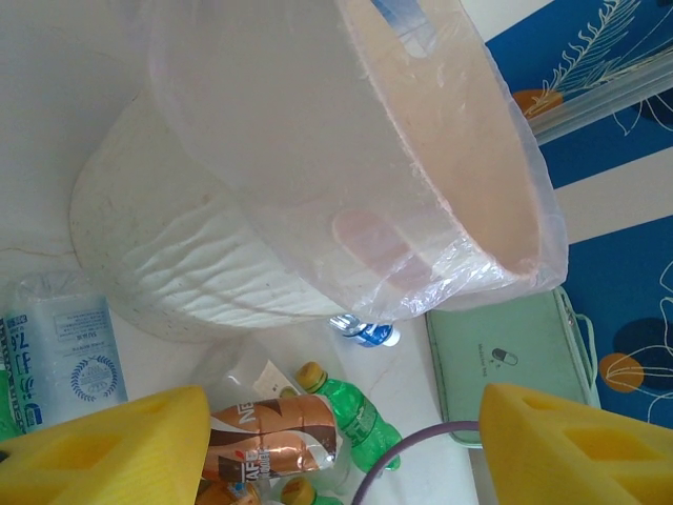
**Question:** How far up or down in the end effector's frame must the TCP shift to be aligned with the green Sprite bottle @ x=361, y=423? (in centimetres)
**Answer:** down by 29.0 cm

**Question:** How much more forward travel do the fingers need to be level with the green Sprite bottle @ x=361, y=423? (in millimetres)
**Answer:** 254 mm

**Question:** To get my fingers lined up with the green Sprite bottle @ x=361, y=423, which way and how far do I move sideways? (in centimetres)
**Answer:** right by 2.3 cm

